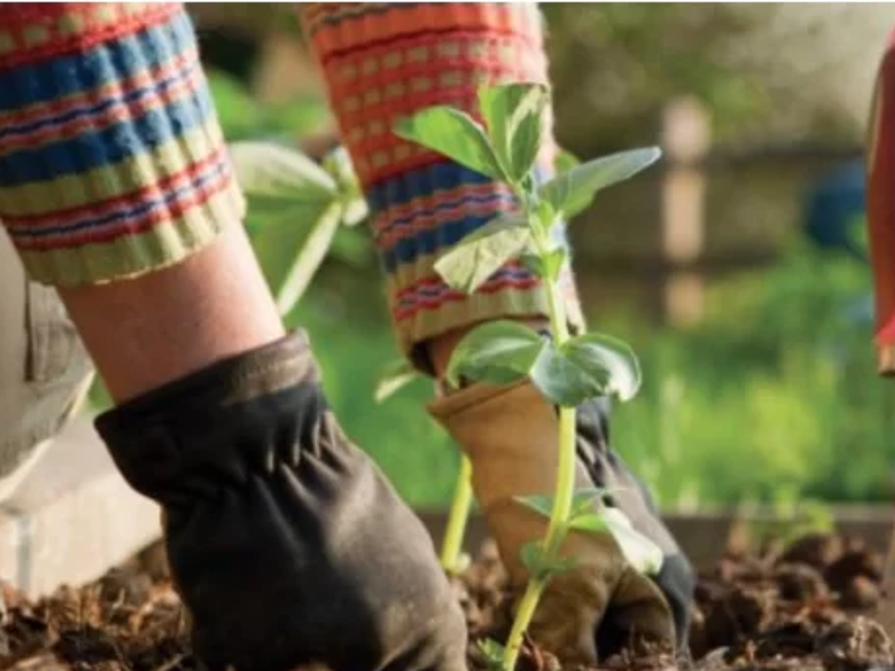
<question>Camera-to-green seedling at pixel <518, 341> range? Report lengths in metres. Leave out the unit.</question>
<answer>1.30</answer>
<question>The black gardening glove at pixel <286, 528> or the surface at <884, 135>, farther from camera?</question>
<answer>surface at <884, 135></answer>
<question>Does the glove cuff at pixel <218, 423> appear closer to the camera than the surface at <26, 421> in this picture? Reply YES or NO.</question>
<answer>YES</answer>
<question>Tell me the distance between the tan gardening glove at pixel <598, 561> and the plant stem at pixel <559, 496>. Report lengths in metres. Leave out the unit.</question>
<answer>0.09</answer>
